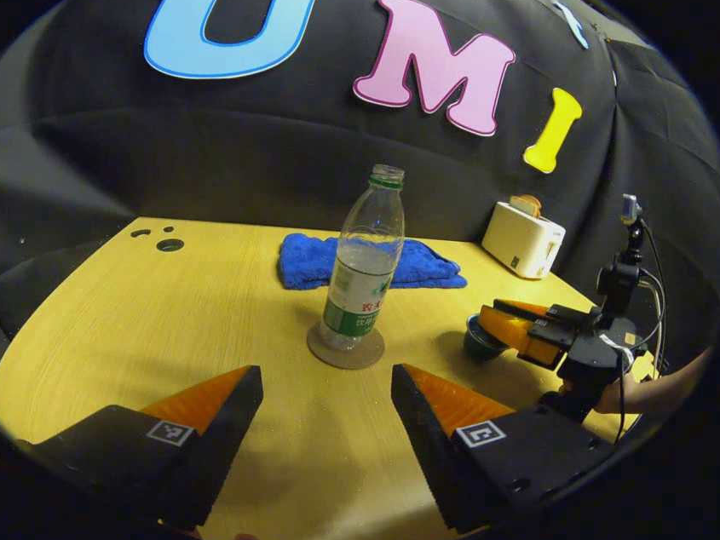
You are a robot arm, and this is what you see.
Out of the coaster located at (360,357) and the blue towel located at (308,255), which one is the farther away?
the blue towel
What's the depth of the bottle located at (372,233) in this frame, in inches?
It's roughly 9.6 in from the lens.
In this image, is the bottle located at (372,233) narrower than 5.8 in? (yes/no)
yes
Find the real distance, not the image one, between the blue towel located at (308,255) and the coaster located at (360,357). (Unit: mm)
Best guess: 220 mm.
